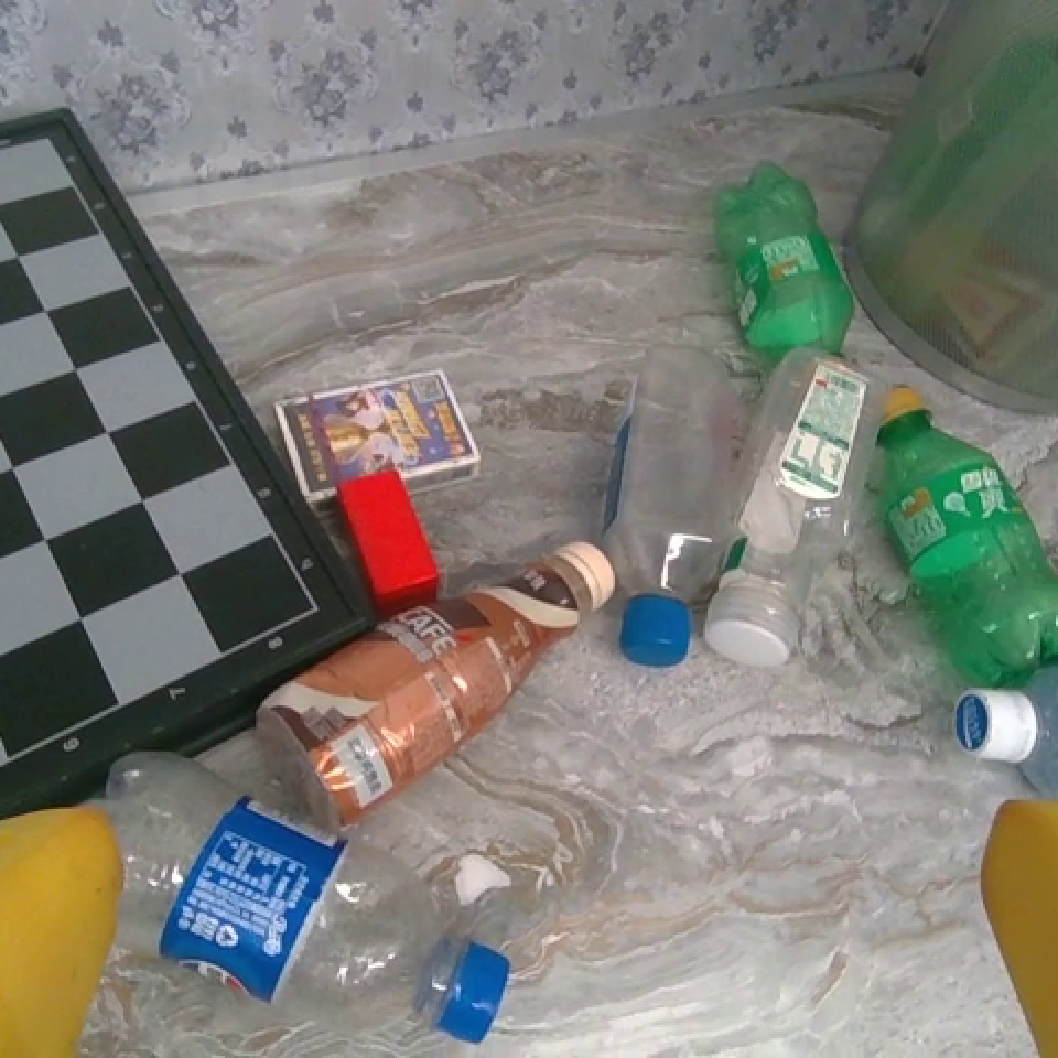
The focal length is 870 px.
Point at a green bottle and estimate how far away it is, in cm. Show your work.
Location: (1006, 618)
Edges: (887, 417), (1037, 666)
Apparent size = sqrt((1037 - 887)^2 + (666 - 417)^2) = 291 px
Physical size ≈ 14.5 cm
Depth = focal length * physical size / apparent size = 870 * 14.5 / 291 = 43.4 cm
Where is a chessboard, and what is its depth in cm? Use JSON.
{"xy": [76, 563], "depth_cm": 34.5}
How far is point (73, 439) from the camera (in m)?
0.372
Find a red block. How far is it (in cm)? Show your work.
Location: (395, 552)
Edges: (358, 551), (421, 530)
Apparent size = sqrt((421 - 358)^2 + (551 - 530)^2) = 66 px
Physical size ≈ 2.9 cm
Depth = focal length * physical size / apparent size = 870 * 2.9 / 66 = 38.2 cm
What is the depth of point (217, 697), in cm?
32.7
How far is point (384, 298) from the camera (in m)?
0.495
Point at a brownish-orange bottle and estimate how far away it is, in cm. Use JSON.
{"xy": [384, 706], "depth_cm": 31.4}
